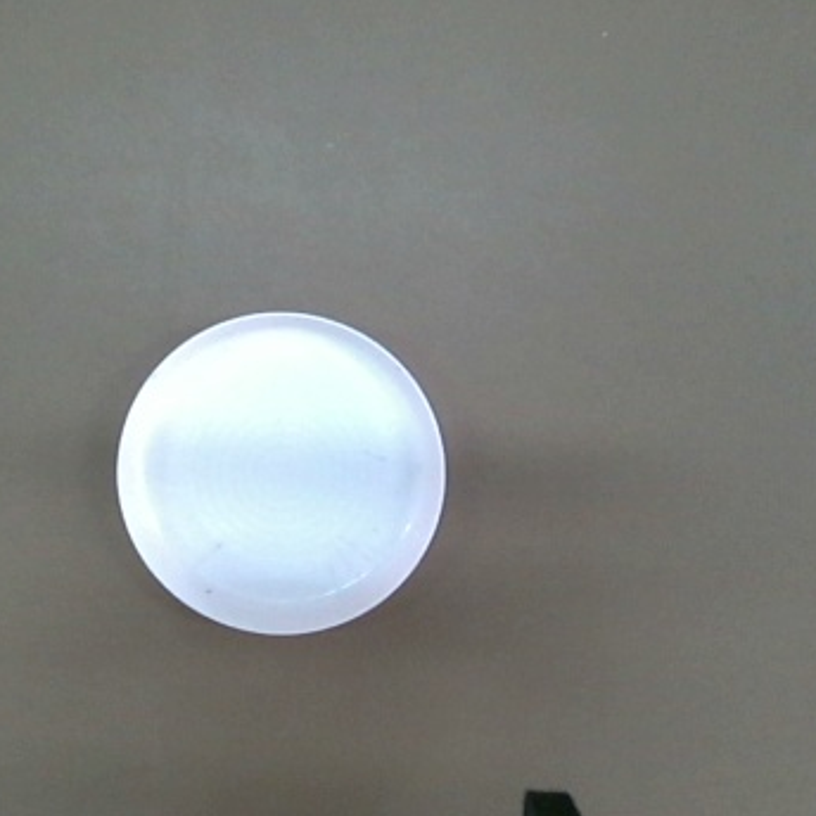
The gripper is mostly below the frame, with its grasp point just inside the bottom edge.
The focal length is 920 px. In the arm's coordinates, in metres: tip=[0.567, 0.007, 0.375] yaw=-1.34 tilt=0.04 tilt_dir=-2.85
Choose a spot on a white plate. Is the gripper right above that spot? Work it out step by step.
White plate: at (281, 475)
Spot straight below the gripper: (294, 480)
Error right in the image ≈ -0.008 m
Error up in the image ≈ 0.003 m
Image right, in the arm's axes = (cos(yaw), sin(yaw)) = (cos(-1.34), sin(-1.34)) = (0.229, -0.973)
Image up, in the arm's axes = (-sin(yaw), cos(yaw)) = (0.973, 0.229)
Move = error right × image right + error up × image up = -0.008 × (0.229, -0.973) + 0.003 × (0.973, 0.229) = (0.001, 0.008) m
New position = tip + move = (0.567, 0.007) + (0.001, 0.008) = (0.568, 0.015) m
Distance to move = √(0.001² + 0.008²) = 0.008 m
Lined up (within 0.02 m)? 0.008 < 0.02, so yes
